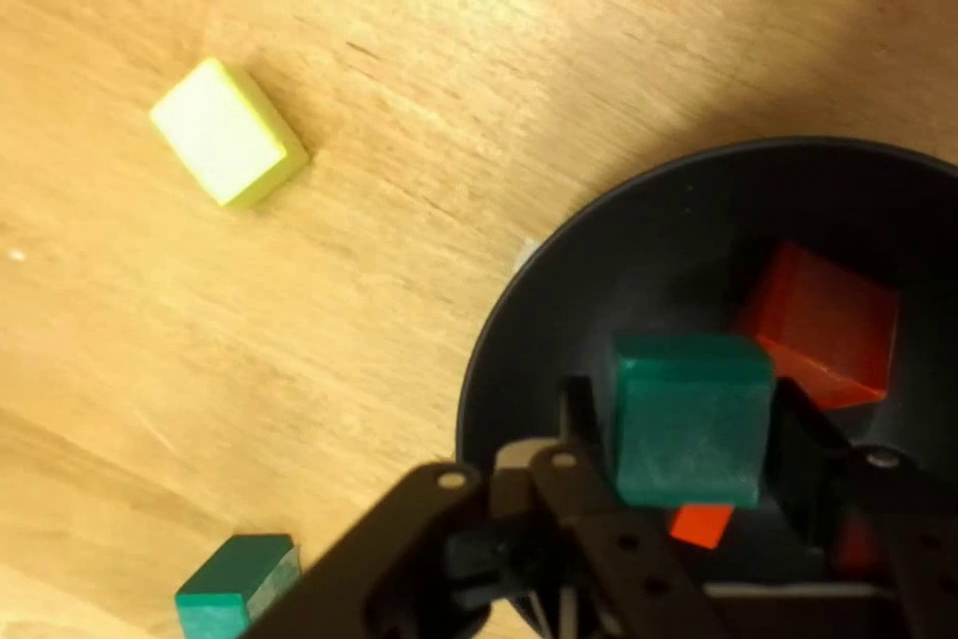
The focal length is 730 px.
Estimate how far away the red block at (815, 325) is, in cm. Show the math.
Physical span ≈ 4.4 cm
Opposite edges: (755, 290), (890, 368)
Apparent span = √((890 - 755)² + (368 - 290)²) = 156 px
Distance from the camera = focal length · physical span / apparent span = 730 · 4.4 / 156 = 20.6 cm
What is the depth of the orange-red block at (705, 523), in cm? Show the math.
Physical span ≈ 1.8 cm
Opposite edges: (672, 514), (725, 529)
Apparent span = √((725 - 672)² + (529 - 514)²) = 55 px
Distance from the camera = focal length · physical span / apparent span = 730 · 1.8 / 55 = 23.9 cm
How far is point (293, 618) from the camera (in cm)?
8.7
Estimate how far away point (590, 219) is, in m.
0.181
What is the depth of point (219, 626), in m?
0.268
